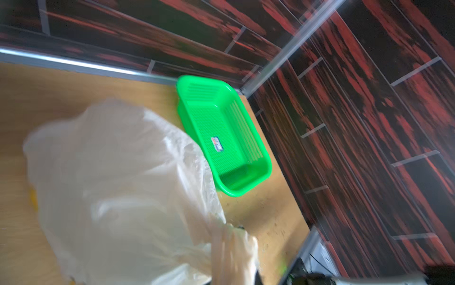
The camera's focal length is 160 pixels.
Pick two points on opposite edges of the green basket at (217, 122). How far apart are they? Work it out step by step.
Real span ≈ 36.8 cm
Edges: (193, 76), (251, 188)
Apparent span = √((251 − 193)² + (188 − 76)²) = 126 px
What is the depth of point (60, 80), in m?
0.36
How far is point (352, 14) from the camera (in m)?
0.57
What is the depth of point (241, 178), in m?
0.56
